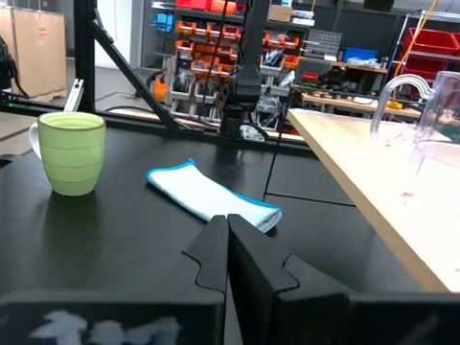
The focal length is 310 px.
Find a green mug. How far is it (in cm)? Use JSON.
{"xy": [66, 134], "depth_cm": 40.1}
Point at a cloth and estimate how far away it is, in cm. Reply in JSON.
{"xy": [207, 199], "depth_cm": 46.2}
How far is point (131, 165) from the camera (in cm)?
56.7
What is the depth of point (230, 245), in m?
0.08
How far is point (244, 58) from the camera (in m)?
0.68
